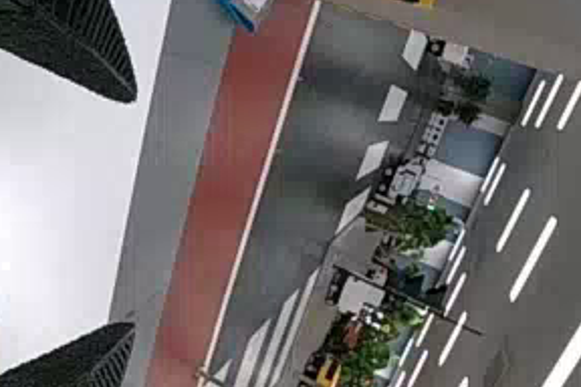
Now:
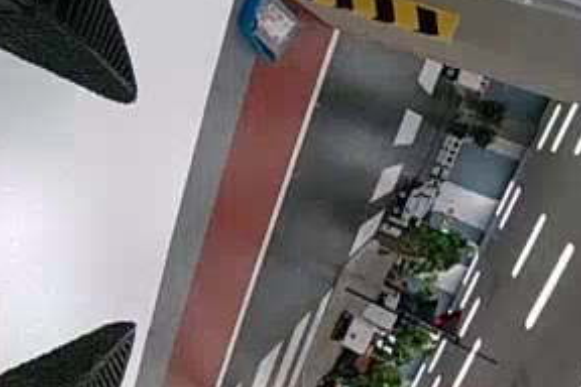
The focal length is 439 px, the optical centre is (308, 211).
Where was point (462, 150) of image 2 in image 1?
[448, 127]
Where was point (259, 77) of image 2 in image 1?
[238, 48]
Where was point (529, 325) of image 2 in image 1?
[513, 297]
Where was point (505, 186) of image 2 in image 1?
[490, 163]
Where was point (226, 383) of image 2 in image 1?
[215, 361]
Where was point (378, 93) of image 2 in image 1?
[362, 68]
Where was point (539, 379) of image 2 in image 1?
[522, 349]
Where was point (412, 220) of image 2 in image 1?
[398, 198]
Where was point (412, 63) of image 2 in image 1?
[396, 36]
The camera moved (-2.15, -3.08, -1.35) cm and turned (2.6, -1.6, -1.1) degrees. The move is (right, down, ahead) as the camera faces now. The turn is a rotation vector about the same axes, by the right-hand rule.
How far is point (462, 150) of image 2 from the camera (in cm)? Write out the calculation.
In image 1: (448, 127)
Lens distortion: small
With the camera's turn undone = (448, 127) rotated by (-2.6, 1.6, 1.1) degrees = (462, 150)
Disparity in x = 462 - 462 = 0 px, too small to triangulate
Depth ≈ 1456.6 cm
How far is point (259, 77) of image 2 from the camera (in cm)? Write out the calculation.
In image 1: (238, 48)
Lens distortion: small
With the camera's turn undone = (238, 48) rotated by (-2.6, 1.6, 1.1) degrees = (254, 70)
Disparity in y = 70 - 77 = -7 px, too small to triangulate
Depth ≈ 217.9 cm
